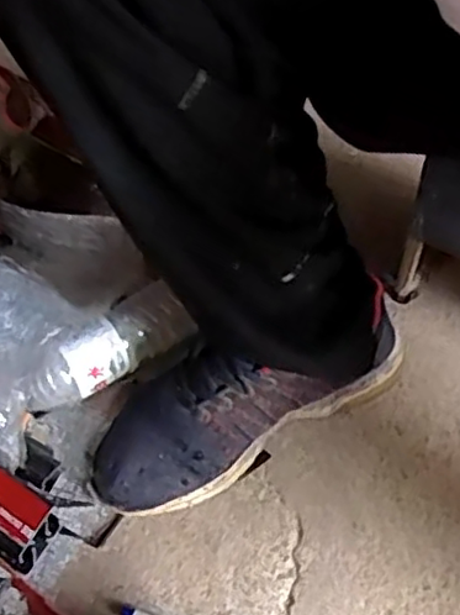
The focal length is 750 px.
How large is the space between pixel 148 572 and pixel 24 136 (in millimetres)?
416

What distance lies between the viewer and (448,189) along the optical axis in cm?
63.8

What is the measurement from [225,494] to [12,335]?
0.210m

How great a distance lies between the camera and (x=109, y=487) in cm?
56.5

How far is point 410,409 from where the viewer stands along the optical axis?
25.63 inches

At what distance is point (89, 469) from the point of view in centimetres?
60.3

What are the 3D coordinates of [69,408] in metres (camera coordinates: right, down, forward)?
(-0.141, 0.089, 0.645)

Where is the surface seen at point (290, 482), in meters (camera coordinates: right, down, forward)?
(0.048, 0.140, 0.597)

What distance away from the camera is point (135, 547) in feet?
1.822

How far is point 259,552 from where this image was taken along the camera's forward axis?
0.552 m

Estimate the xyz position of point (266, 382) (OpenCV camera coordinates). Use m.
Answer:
(0.027, 0.057, 0.567)

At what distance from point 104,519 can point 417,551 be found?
0.237m

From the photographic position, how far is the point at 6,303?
0.599 meters

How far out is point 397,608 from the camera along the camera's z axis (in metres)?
0.522

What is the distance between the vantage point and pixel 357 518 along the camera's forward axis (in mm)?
573

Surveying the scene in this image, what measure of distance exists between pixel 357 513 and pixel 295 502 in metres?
0.047

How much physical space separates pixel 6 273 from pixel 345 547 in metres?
0.348

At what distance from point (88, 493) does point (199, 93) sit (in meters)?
0.356
